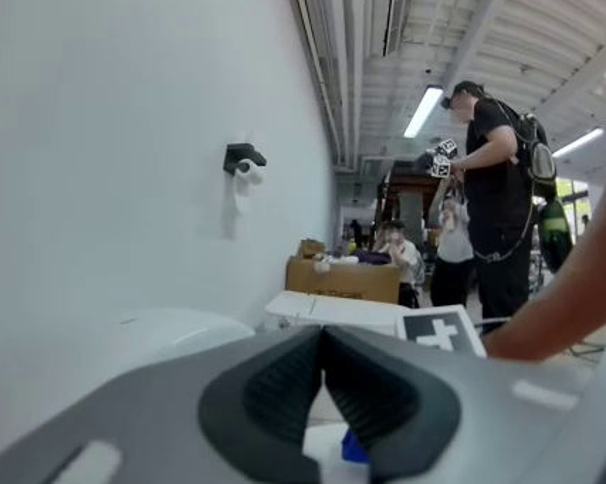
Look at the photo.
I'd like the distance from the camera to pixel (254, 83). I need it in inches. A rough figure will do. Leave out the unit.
34

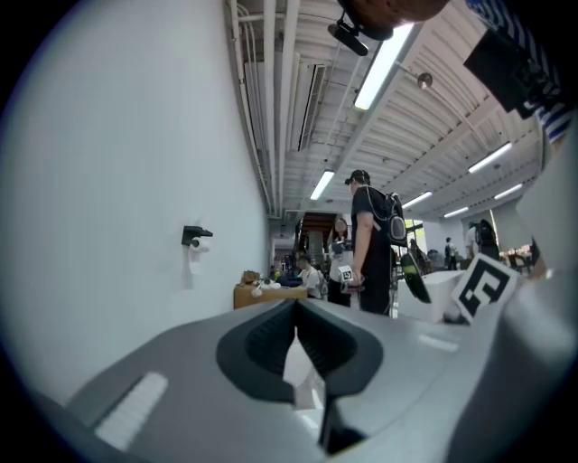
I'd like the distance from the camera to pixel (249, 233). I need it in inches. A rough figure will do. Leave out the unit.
84

